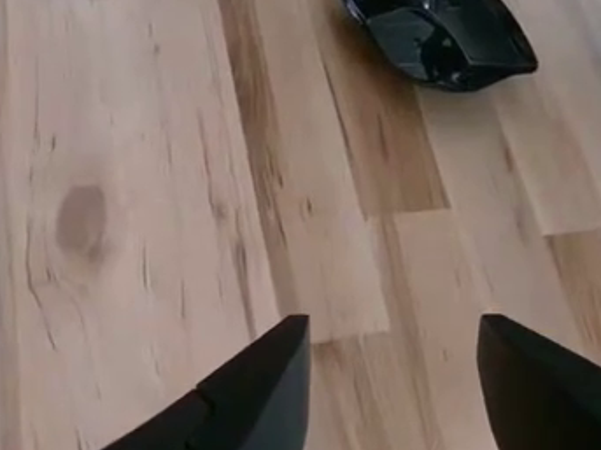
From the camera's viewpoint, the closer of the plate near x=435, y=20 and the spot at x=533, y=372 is the spot at x=533, y=372.
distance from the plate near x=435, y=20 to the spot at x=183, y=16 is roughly 12.0 cm
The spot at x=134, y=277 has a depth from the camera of 21.2 cm.
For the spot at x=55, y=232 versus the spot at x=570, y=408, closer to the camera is the spot at x=570, y=408.
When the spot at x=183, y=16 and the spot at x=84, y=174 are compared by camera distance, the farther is the spot at x=183, y=16.
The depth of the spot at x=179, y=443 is 6.1 cm.
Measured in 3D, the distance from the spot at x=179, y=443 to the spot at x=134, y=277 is 15.8 cm.
